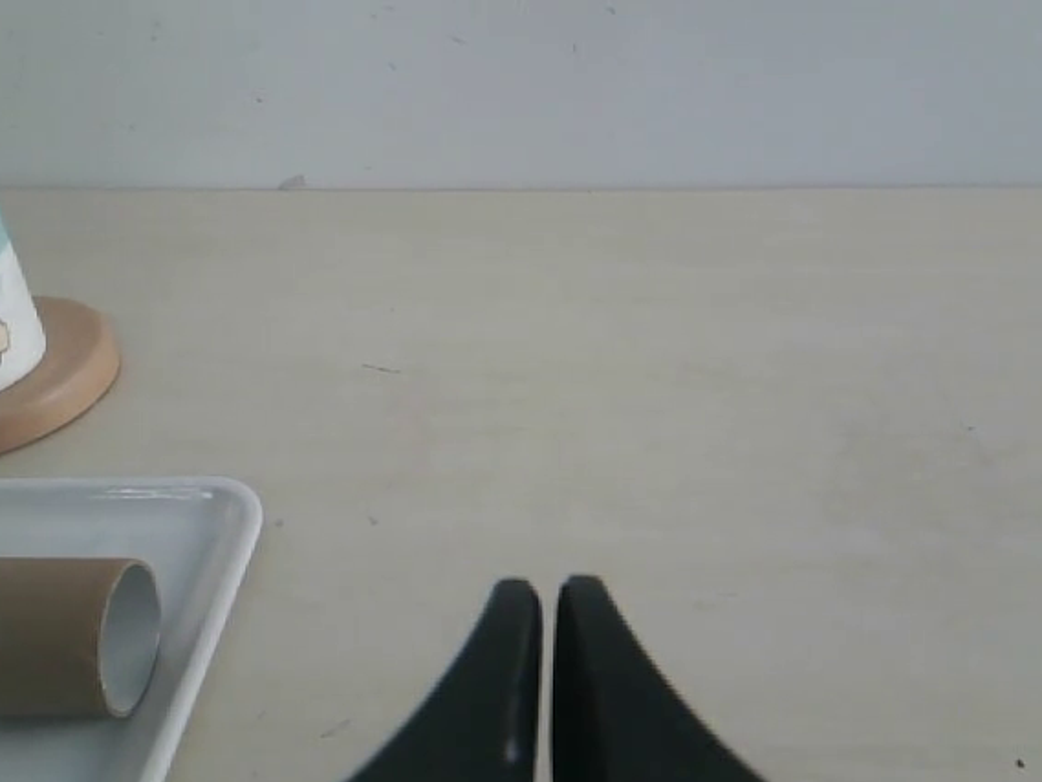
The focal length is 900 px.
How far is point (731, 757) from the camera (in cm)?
7.6
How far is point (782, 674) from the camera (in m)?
0.320
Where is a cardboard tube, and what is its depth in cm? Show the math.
Location: (65, 627)
Edges: (66, 559), (66, 716)
Size in the image = 716 - 559 = 157 px
Actual size: about 5.1 cm
Depth = focal length * actual size / size in the image = 900 * 5.1 / 157 = 29.2 cm
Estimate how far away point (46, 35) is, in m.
0.619
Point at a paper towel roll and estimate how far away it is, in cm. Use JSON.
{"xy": [6, 328], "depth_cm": 42.9}
